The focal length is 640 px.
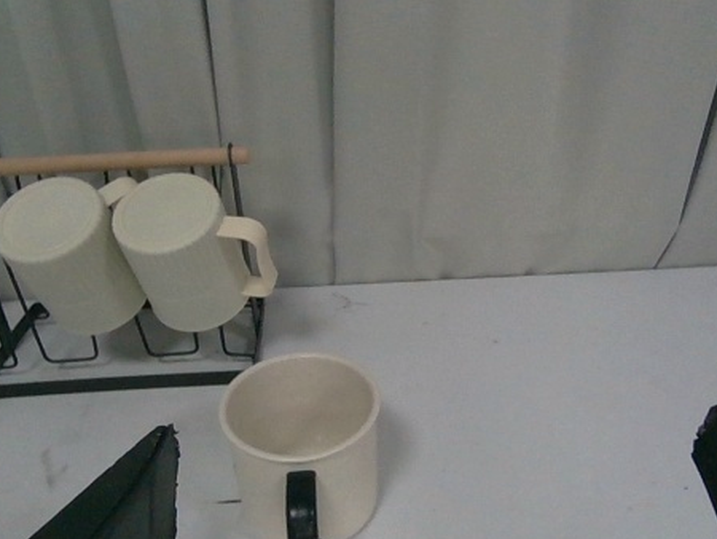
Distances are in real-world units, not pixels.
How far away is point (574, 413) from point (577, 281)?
0.665 feet

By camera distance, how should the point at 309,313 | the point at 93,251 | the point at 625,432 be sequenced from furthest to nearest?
the point at 309,313
the point at 625,432
the point at 93,251

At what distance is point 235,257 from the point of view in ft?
1.501

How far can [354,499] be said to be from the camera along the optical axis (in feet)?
1.202

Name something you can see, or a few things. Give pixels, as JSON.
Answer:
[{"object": "cup", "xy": [301, 447]}]

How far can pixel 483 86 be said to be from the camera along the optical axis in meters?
0.527

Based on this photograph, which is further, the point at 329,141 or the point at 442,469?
the point at 329,141

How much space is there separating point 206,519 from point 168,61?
1.107ft

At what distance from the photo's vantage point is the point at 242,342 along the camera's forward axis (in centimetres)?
55.1

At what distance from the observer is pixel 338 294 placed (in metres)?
0.636

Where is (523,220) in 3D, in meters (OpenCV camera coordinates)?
(0.158, -0.046, 0.609)

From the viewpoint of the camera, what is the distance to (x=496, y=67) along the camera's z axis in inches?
20.40

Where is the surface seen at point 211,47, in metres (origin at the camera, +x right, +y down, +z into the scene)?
(-0.114, -0.171, 0.492)

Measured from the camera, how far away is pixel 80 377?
521 millimetres

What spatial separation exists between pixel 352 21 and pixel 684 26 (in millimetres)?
262

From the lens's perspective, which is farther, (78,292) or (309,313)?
(309,313)

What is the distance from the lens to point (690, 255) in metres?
0.645

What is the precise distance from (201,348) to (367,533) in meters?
0.226
